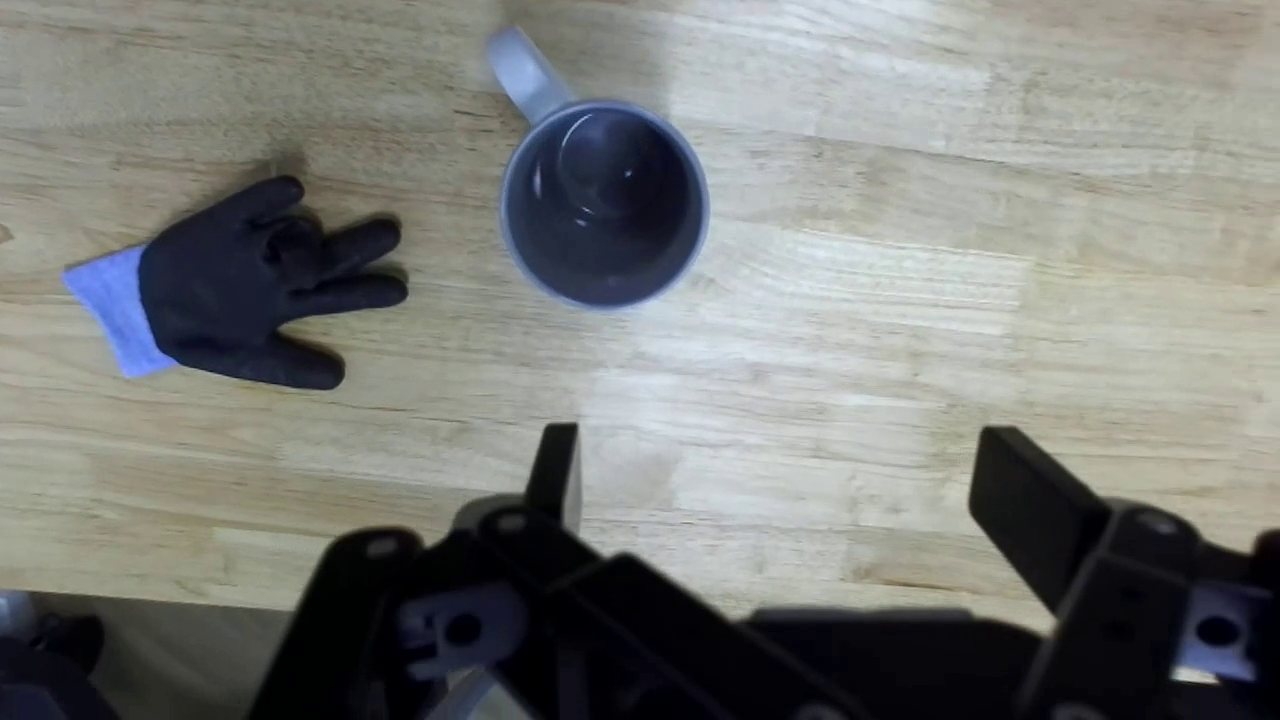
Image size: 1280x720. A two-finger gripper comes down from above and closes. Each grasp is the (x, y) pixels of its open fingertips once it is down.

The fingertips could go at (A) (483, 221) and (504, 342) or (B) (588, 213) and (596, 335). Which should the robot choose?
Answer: B

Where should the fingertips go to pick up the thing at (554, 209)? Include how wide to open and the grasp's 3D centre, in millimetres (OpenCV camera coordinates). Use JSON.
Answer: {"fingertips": [[503, 141], [714, 167]], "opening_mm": 90, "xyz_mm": [-14, -89, 311]}

